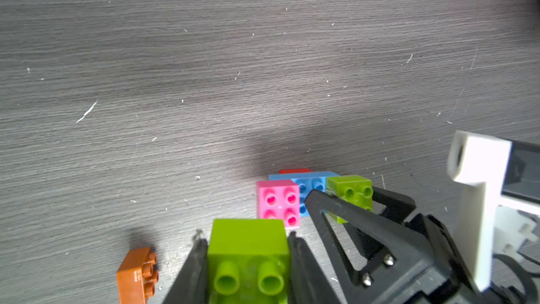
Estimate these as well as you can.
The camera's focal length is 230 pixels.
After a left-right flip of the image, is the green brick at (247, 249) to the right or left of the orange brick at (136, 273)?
Left

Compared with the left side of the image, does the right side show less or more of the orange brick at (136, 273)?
Less

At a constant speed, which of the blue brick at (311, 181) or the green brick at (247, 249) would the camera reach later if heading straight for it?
The blue brick

